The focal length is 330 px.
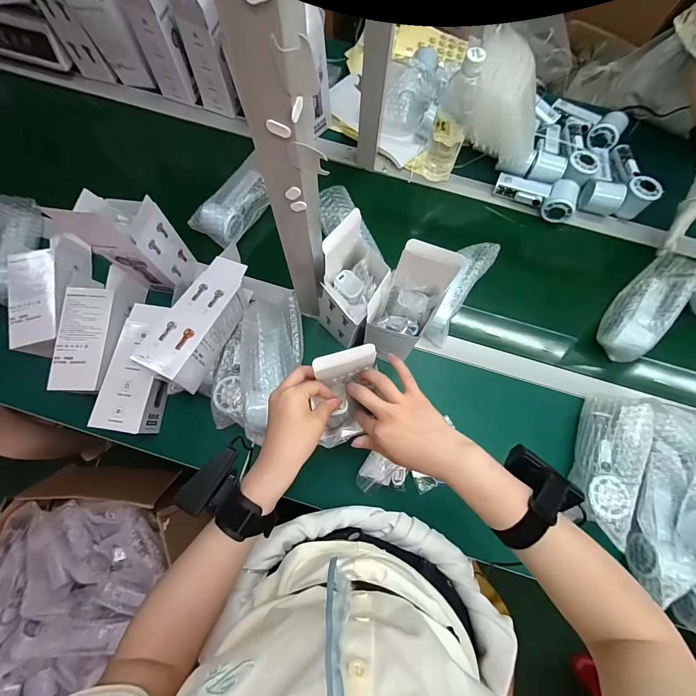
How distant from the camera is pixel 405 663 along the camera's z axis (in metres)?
0.21

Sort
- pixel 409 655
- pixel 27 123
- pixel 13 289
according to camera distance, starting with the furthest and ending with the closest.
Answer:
pixel 27 123 → pixel 13 289 → pixel 409 655

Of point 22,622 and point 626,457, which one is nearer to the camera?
point 626,457

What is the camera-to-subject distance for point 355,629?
23.5cm

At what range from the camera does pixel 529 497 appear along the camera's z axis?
0.31 metres

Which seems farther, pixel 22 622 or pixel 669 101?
pixel 22 622

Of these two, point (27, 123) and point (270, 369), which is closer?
point (270, 369)

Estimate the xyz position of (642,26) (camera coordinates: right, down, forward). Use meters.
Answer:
(1.072, -1.173, 1.223)

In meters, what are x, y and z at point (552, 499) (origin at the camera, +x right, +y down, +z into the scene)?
(0.185, 0.138, 0.305)

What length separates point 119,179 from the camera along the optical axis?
100.1cm

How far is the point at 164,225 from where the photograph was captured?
0.50m

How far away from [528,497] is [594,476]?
0.901 ft

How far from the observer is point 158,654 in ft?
0.92

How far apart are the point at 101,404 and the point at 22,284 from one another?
24.4cm

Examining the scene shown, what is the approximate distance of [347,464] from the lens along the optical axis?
0.59 metres

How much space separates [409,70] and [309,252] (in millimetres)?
522

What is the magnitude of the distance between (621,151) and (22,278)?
1118 millimetres

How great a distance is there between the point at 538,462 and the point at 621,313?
41.1 centimetres

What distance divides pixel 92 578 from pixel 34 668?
194 millimetres

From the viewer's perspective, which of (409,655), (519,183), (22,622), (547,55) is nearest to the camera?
(409,655)

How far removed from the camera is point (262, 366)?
45.2 centimetres

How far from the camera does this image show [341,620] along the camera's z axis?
23.0cm

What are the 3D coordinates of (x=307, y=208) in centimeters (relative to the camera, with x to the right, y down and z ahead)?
(-3.9, -13.5, 32.4)
